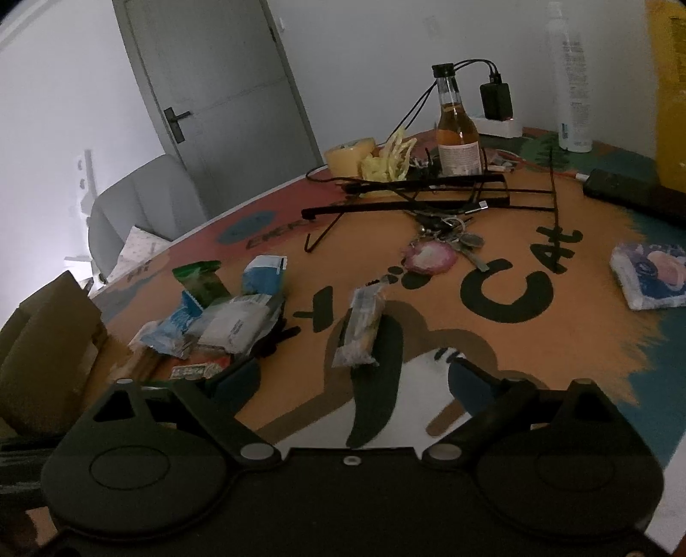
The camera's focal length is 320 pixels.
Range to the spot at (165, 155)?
96.2 centimetres.
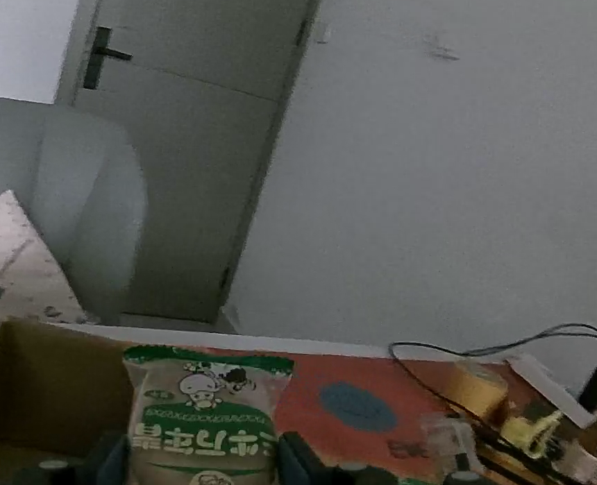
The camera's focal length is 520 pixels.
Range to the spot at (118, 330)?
53.9 centimetres.
